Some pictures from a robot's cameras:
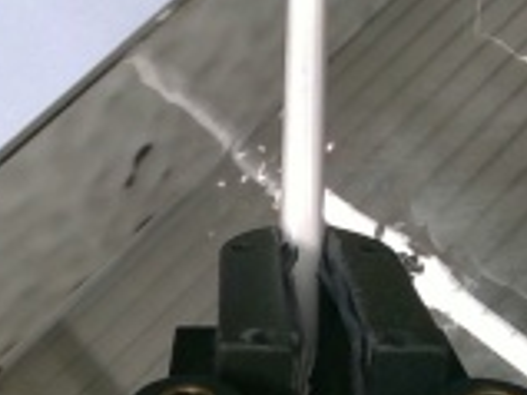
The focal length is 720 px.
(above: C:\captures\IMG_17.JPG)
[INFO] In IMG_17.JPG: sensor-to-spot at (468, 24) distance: 10 inches
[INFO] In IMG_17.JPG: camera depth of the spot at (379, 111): 10 inches
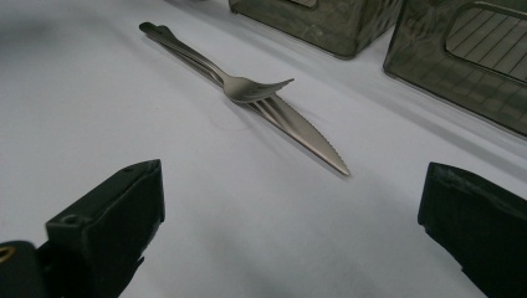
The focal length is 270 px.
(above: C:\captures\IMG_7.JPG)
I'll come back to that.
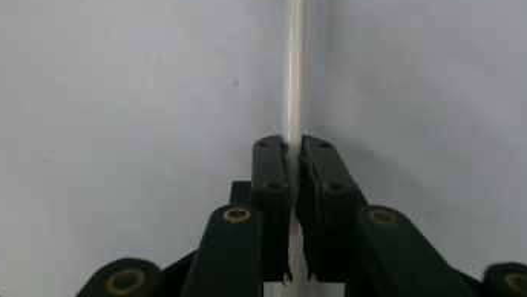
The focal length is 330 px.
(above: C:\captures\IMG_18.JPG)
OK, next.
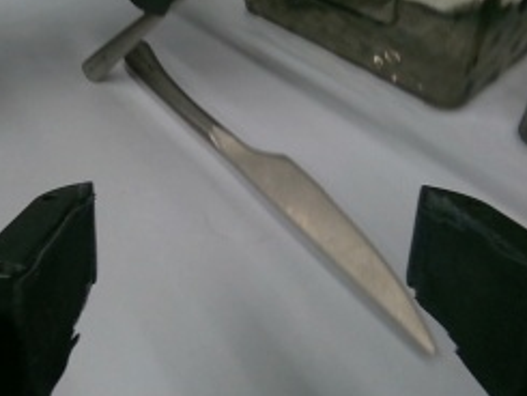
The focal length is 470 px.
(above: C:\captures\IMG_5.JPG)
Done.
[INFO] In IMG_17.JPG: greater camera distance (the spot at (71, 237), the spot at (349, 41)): The spot at (349, 41)
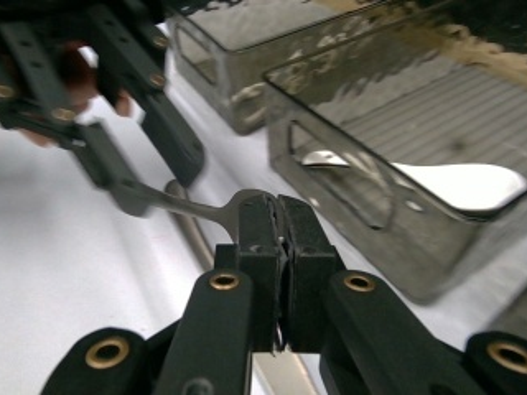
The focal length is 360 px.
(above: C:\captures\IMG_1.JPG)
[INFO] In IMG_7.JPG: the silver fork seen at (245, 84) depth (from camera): 8 inches
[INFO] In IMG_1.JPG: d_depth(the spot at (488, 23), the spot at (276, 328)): 11 inches
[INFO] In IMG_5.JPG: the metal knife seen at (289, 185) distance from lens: 8 inches
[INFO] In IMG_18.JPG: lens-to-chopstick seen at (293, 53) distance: 3 inches
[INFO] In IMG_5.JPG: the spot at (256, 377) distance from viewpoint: 6 inches
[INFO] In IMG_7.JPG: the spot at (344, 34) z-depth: 8 inches
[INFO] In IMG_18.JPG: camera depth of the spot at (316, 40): 5 inches
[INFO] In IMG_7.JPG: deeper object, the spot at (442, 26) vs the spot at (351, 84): The spot at (351, 84)
